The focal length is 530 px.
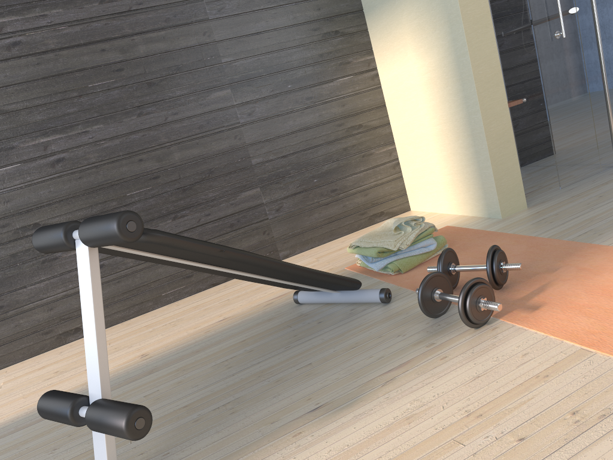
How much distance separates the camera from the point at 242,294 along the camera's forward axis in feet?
9.69

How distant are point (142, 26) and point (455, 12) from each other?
1.70 metres

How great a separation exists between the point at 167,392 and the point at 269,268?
2.20ft

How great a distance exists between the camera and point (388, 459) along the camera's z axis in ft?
4.29

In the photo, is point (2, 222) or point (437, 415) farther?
point (2, 222)

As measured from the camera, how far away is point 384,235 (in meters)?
2.73

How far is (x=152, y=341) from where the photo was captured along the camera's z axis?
2.60 m

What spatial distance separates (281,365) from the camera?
197 cm

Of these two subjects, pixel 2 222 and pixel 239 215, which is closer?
pixel 2 222

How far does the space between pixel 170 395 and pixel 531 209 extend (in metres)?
2.19

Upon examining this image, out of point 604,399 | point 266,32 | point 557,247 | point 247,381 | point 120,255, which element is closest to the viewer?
point 604,399

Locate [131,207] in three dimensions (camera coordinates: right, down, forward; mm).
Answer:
(-998, -128, 3025)

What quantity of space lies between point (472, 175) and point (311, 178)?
1.00m

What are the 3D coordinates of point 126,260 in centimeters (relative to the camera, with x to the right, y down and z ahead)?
(-103, 18, 304)

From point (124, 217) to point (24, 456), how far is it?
1.11 m

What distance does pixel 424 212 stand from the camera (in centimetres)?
363

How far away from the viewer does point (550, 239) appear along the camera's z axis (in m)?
2.46

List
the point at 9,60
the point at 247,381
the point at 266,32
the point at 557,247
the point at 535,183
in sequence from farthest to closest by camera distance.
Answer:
the point at 535,183, the point at 266,32, the point at 9,60, the point at 557,247, the point at 247,381

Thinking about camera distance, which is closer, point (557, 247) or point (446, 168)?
point (557, 247)

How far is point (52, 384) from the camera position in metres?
2.41

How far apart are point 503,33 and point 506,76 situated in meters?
0.32

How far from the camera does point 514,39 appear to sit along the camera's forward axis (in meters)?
3.78

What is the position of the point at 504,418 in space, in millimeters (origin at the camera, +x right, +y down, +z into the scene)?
(498, 474, 1337)
